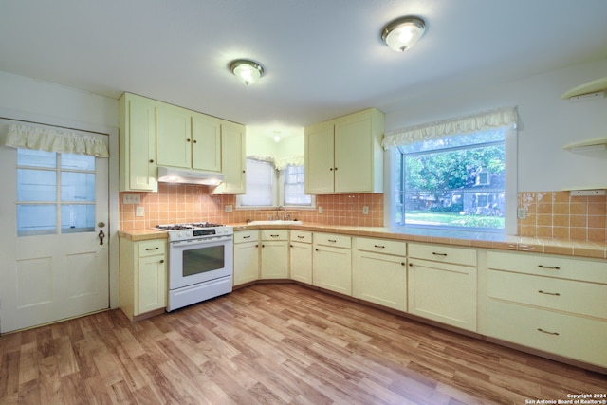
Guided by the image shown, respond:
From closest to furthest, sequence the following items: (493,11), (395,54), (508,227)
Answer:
(493,11), (395,54), (508,227)

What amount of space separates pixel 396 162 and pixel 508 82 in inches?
49.8

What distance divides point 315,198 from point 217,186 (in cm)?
148

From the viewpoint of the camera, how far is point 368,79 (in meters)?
2.32

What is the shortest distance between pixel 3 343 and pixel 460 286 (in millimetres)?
3915

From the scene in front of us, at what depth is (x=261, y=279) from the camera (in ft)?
11.6

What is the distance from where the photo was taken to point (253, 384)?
64.1 inches

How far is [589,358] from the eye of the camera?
171cm

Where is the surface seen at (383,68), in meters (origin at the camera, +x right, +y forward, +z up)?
(0.70, 2.14, 1.16)

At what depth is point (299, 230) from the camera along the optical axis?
11.2 feet

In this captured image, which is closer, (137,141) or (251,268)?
(137,141)

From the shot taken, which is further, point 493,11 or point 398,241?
point 398,241

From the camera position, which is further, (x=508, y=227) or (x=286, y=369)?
(x=508, y=227)

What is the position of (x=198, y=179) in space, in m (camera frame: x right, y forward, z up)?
(-1.30, 3.07, 0.28)

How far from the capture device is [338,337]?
2.18 meters

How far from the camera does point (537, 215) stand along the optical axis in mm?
2248

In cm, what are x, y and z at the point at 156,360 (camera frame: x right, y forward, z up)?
(-111, 186, -119)

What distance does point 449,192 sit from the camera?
9.23 feet

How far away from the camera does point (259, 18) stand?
5.16 ft

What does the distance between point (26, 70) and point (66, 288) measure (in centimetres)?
206

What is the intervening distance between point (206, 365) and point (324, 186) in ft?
7.75

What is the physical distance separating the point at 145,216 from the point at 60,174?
0.86 meters

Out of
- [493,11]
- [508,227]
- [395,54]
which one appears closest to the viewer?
[493,11]
